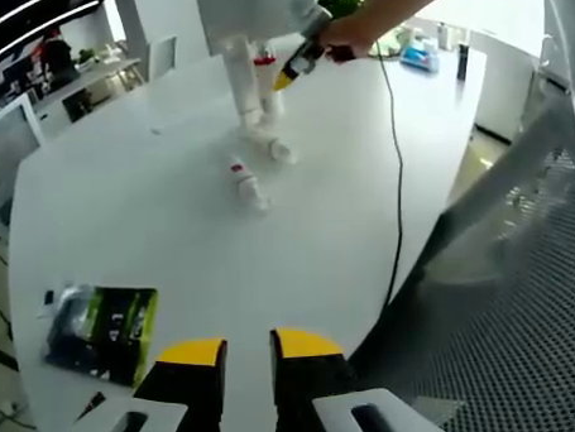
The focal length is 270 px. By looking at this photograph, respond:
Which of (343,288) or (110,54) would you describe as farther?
(110,54)

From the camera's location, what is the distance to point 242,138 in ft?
1.543

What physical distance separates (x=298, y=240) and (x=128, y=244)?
8.82 inches

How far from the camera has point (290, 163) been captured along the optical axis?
0.401m

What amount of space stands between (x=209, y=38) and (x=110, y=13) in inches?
106.50

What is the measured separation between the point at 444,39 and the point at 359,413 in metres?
1.737

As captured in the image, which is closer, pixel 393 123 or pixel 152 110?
pixel 393 123

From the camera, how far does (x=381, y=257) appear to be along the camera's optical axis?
27.6 centimetres

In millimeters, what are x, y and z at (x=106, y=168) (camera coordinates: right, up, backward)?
(-373, 99, -462)

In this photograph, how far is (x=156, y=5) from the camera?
6.084 feet

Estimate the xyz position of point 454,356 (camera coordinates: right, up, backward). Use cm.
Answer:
(15.2, -12.2, -17.9)

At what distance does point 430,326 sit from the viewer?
215mm

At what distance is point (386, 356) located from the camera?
0.664 ft

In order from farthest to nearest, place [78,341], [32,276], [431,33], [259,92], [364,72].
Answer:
[431,33] → [364,72] → [259,92] → [32,276] → [78,341]

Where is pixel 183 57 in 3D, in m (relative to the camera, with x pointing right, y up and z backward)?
(-1.096, 1.770, -2.440)

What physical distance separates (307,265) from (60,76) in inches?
157.98

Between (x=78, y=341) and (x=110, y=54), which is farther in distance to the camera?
(x=110, y=54)

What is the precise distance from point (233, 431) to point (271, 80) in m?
0.519

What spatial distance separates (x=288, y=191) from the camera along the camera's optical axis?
1.180ft

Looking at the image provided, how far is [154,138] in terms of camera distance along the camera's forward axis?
52.1cm

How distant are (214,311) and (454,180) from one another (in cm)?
37.3

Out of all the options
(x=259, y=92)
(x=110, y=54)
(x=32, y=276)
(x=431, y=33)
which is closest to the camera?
(x=32, y=276)

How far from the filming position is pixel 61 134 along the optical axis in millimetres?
714
